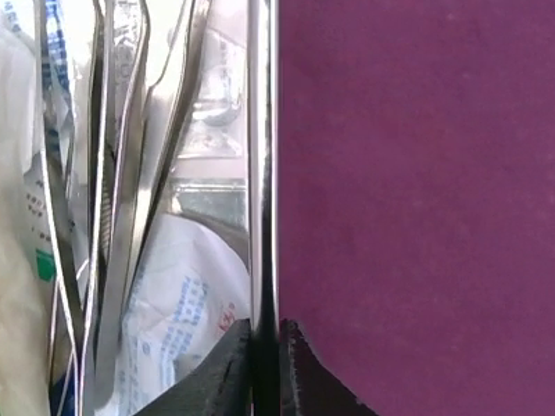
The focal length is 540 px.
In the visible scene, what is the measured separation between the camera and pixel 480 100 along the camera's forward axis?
0.152m

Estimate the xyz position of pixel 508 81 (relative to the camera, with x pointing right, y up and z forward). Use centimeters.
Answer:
(6.5, 3.6, 15.0)

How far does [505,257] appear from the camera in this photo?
16.1cm

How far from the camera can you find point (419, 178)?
0.512 ft

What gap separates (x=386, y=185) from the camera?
0.157 m

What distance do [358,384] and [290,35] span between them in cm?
10.8

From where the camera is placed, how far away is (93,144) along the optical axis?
0.478 ft

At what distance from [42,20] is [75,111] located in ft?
0.086

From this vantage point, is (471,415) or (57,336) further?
(471,415)

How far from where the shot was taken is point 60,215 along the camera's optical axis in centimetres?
14.5

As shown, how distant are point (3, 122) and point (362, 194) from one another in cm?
9.4

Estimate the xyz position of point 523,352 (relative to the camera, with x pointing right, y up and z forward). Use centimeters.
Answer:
(7.9, -4.7, 16.8)

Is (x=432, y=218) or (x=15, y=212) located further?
(x=432, y=218)

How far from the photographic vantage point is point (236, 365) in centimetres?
10.4

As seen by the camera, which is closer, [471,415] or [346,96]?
[346,96]

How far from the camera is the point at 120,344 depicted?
15.4 cm

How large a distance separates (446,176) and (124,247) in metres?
0.094

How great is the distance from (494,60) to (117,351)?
13.4 centimetres

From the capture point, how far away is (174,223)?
0.520ft

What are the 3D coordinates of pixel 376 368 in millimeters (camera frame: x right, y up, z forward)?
(32, -51, 169)

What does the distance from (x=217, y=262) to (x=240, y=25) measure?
0.065m
